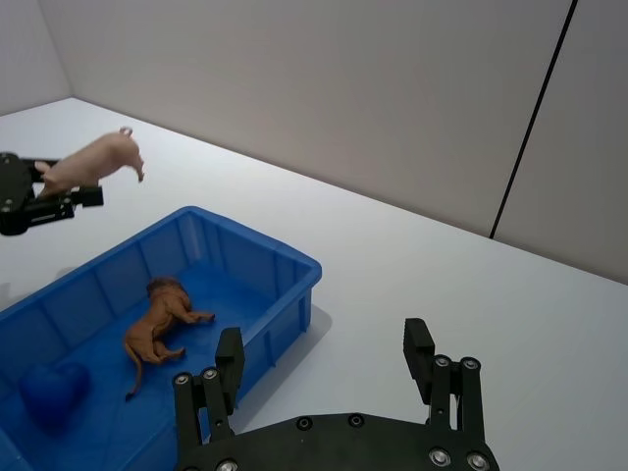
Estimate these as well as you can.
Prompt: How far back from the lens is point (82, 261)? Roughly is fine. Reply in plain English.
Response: I'd estimate 0.46 m.

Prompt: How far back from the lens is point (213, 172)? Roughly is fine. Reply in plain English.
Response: I'd estimate 0.62 m.

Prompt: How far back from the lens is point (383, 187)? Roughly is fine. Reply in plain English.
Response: I'd estimate 0.55 m.

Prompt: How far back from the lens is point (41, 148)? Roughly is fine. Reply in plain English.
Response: I'd estimate 0.70 m.

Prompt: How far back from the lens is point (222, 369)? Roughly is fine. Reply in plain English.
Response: I'd estimate 0.15 m.

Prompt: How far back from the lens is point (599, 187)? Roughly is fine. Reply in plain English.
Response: I'd estimate 0.40 m.

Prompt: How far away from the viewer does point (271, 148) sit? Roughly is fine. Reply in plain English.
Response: The depth is 0.64 m.

